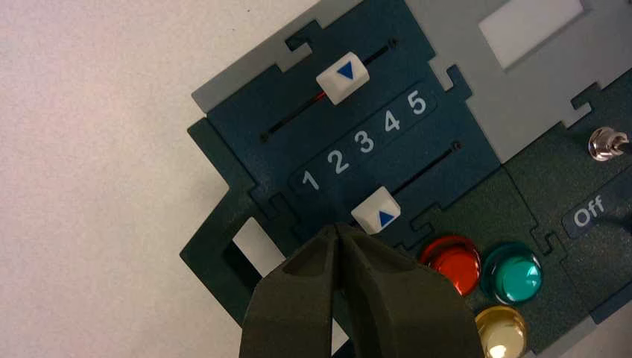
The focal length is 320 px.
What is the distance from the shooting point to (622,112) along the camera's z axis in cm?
16.0

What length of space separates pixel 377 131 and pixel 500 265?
0.293 ft

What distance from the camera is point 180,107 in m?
0.215

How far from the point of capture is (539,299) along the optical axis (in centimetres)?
16.6

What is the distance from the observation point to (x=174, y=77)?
0.697 feet

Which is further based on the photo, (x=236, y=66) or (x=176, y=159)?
(x=176, y=159)

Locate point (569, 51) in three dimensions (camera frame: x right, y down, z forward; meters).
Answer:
(0.122, -0.062, 0.153)

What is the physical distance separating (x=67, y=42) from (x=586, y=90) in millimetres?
297

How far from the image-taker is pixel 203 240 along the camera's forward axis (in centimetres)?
14.2

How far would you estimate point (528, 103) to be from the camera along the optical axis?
0.153 m

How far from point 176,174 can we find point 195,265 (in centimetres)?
9.7

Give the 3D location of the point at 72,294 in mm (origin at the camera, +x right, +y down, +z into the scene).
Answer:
(-168, 80, 222)

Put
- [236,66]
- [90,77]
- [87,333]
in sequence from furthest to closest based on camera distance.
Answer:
[87,333], [90,77], [236,66]

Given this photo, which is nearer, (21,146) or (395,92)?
(395,92)

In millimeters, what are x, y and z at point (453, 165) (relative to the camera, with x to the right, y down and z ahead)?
(65, -7, 152)

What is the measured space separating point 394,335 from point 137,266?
0.212 meters

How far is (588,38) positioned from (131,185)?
0.273 m

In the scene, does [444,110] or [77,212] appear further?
[77,212]

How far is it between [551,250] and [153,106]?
249 millimetres

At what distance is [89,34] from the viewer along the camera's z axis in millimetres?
203

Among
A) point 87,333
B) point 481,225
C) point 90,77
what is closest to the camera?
point 481,225

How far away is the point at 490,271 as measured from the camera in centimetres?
15.7

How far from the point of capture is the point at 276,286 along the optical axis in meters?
0.081
